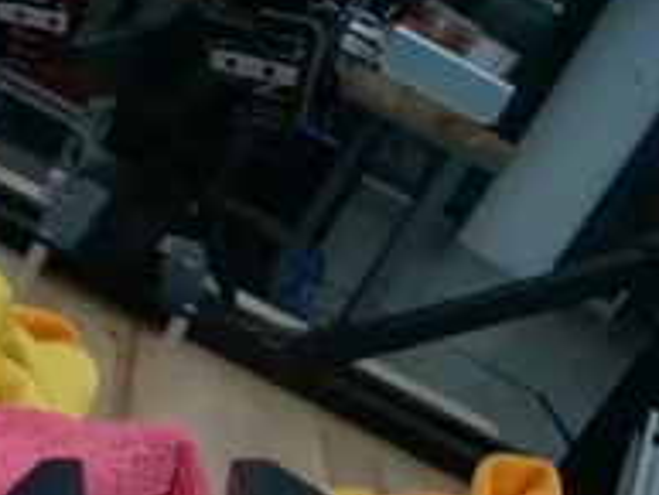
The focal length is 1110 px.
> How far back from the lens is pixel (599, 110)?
roughly 501 cm
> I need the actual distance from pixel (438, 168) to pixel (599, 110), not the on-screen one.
roughly 267 cm
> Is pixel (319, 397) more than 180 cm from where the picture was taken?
no
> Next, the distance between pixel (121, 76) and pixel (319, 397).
roughly 31 cm
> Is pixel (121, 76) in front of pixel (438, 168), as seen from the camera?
yes
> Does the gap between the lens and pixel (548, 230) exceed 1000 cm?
no
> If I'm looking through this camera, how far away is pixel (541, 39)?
roughly 495 cm
